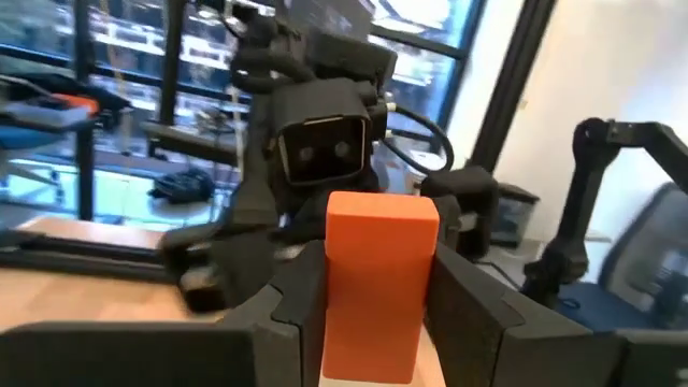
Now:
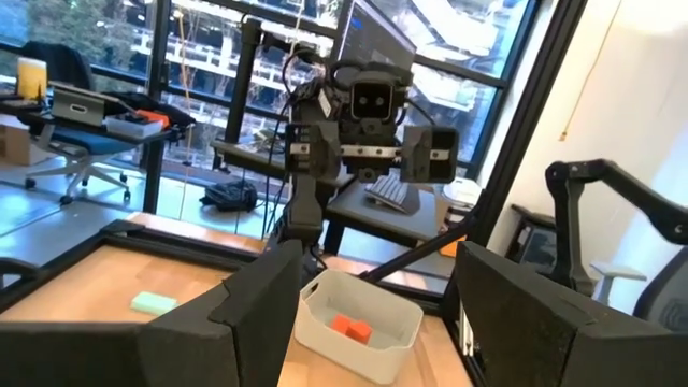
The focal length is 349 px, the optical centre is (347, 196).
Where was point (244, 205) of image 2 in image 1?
[198, 196]
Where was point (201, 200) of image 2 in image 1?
[150, 193]
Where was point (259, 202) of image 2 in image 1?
[217, 191]
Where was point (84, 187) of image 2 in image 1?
[4, 188]
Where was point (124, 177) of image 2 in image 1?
[55, 174]
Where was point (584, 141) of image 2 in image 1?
[542, 109]
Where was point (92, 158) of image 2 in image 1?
[8, 154]
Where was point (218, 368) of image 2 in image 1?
on the gripper
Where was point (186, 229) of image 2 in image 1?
[105, 233]
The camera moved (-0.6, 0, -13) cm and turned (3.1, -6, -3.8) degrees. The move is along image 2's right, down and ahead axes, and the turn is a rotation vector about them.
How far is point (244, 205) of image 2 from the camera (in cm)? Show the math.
Match in image 1: (198, 196)
Lens distortion: small
With the camera's turn undone = (198, 196) rotated by (-3.1, 6, 3.8) degrees = (239, 206)
Shift in x = 239 - 244 = -5 px, too small to triangulate
Depth: about 301.5 cm
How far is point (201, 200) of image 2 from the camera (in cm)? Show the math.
Match in image 1: (150, 193)
Lens distortion: small
With the camera's turn undone = (150, 193) rotated by (-3.1, 6, 3.8) degrees = (196, 200)
Shift in x = 196 - 201 = -5 px, too small to triangulate
Depth: about 297.2 cm
